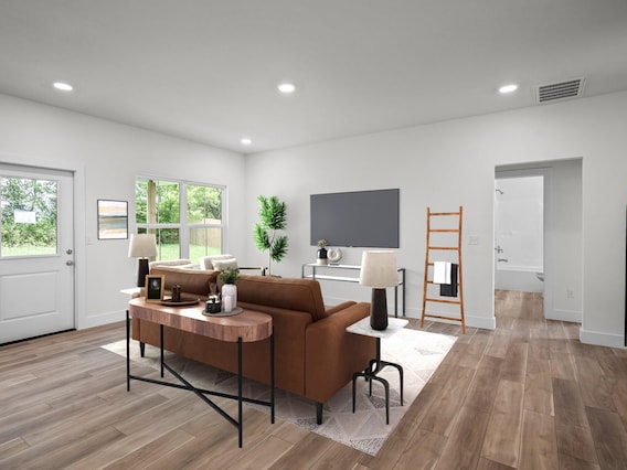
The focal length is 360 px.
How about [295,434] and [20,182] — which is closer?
[295,434]

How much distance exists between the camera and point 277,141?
6020mm

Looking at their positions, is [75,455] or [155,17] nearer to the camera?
[75,455]

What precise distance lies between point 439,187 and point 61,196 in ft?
16.1

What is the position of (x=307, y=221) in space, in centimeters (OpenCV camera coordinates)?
(-11, -24, 627)

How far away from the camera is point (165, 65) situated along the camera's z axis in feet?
10.5

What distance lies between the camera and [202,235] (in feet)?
20.5

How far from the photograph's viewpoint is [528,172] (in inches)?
217

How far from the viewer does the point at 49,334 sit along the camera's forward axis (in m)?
4.20

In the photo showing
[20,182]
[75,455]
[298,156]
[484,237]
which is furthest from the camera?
[298,156]

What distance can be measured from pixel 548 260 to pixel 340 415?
4.30 meters

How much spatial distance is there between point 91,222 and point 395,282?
4.03 metres

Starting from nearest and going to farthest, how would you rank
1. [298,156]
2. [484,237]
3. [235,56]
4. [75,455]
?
[75,455] < [235,56] < [484,237] < [298,156]

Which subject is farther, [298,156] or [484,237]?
[298,156]

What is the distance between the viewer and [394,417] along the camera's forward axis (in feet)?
8.05

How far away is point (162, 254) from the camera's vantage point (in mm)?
5517

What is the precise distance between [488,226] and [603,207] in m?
1.15

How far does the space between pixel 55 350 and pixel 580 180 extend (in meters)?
6.79

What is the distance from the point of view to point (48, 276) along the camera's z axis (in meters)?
4.20

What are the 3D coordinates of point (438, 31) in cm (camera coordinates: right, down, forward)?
(94, -153, 274)

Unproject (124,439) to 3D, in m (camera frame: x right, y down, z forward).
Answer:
(-1.15, 1.24, 2.14)

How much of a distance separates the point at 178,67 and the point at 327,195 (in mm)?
3241

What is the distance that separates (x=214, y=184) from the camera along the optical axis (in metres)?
6.37
